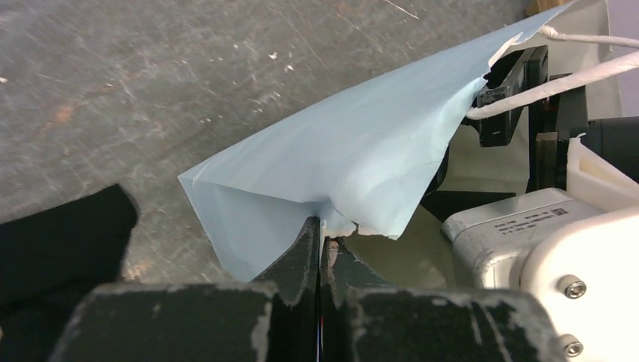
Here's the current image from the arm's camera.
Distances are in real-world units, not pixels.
The segment joining the point at 279,29 and the point at 374,167 has a length of 13.9in.
From where the picture was taken, the point at 374,167 is about 5.1in away.
Relative to the camera, the point at 279,29 sits at a depth of 16.5in.
Of the point at 71,237 and the point at 508,262, the one sitting further away is the point at 71,237.
